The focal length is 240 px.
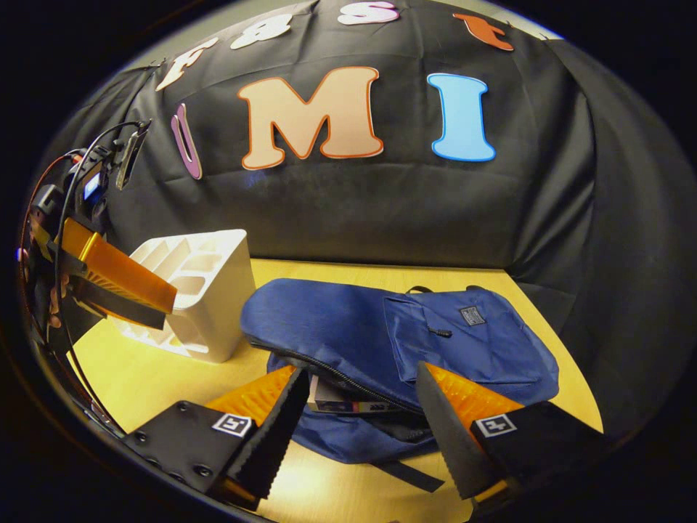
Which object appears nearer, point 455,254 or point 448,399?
point 448,399

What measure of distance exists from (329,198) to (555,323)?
3.180 ft

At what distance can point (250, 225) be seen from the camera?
2.262 feet

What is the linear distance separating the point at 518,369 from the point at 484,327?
9.4 centimetres

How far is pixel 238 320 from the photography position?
0.382 metres

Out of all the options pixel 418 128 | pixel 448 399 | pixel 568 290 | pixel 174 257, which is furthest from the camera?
pixel 568 290

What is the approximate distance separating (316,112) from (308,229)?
37.2cm

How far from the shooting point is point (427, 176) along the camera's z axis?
1.748 ft

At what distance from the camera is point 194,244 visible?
43.8 centimetres

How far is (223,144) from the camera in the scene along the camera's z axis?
542 millimetres

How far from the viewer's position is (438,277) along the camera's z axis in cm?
59.7

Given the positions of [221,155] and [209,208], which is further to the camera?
[209,208]

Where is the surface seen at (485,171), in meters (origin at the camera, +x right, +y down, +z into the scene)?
(0.350, -0.272, 0.493)

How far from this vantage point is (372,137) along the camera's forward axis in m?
0.506

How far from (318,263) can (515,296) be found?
0.578 m

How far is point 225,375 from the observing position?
0.326 meters

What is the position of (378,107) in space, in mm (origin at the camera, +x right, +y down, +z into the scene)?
(64, -438, 461)

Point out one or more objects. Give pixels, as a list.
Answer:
- white rack (200, 290)
- schoolbag (367, 327)
